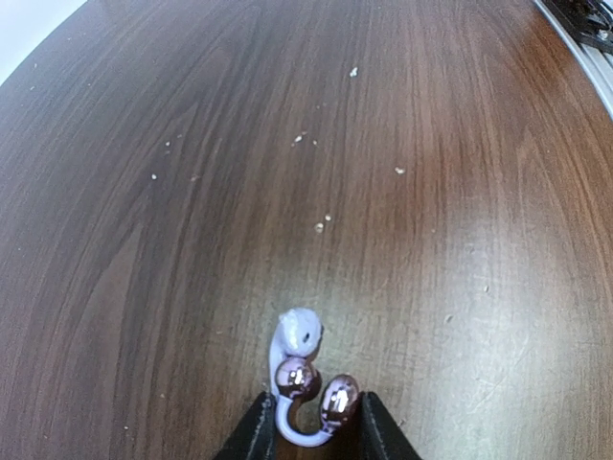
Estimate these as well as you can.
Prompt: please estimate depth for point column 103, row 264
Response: 12.9 centimetres from the camera.

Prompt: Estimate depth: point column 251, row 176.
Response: Looks like 14.1 centimetres.

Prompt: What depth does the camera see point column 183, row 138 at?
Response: 15.8 centimetres or so.

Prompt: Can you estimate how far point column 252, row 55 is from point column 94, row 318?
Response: Somewhere around 18.2 centimetres.

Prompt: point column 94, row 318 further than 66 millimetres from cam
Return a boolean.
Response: True

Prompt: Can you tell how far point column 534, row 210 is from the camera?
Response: It's roughly 12.0 centimetres from the lens.

